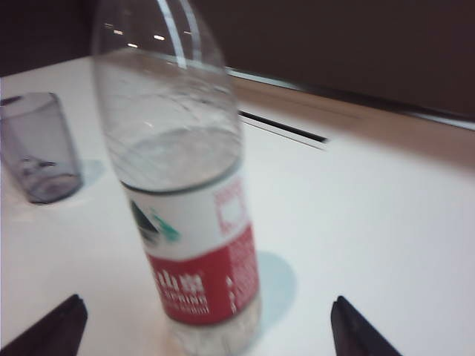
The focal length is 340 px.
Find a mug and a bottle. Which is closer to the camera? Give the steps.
Mug: pixel (41, 148), depth: about 34.5 cm
Bottle: pixel (185, 201), depth: about 14.7 cm
Compare the depths: 14.7 < 34.5
Closer: bottle
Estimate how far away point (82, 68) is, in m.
0.931
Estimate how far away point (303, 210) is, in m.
0.328
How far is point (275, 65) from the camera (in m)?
0.614
